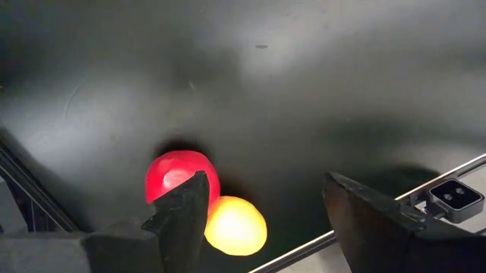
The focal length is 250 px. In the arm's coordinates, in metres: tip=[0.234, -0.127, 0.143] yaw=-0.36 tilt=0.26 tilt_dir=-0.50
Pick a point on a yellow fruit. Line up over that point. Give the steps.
Yellow fruit: pixel (236, 226)
Going straight down, the gripper lands at: (217, 103)
Gap right in the picture ≈ 0.006 m
Gap up in the picture ≈ -0.115 m
Picture right, in the arm's axes = (cos(yaw), sin(yaw)) = (cos(-0.36), sin(-0.36)) = (0.936, -0.352)
Picture up, in the arm's axes = (-sin(yaw), cos(yaw)) = (0.352, 0.936)
Move = gap right · picture right + gap up · picture up = 0.006 · (0.936, -0.352) + (-0.115) · (0.352, 0.936) = (-0.035, -0.110) m
Goal = tip + move = (0.234, -0.127) + (-0.035, -0.110) = (0.199, -0.237) m
Distance to move = √((-0.035)² + (-0.110)²) = 0.115 m
Lined up before the move (within 0.02 m)? 0.115 ≥ 0.02, so no
